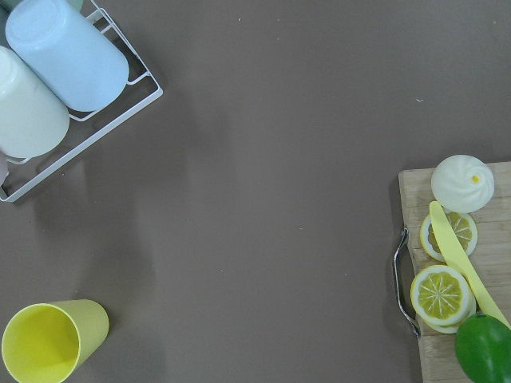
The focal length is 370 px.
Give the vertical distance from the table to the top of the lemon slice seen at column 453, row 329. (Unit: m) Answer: 0.027
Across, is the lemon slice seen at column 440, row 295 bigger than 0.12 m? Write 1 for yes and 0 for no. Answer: 0
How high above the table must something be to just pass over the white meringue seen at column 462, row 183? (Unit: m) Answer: 0.052
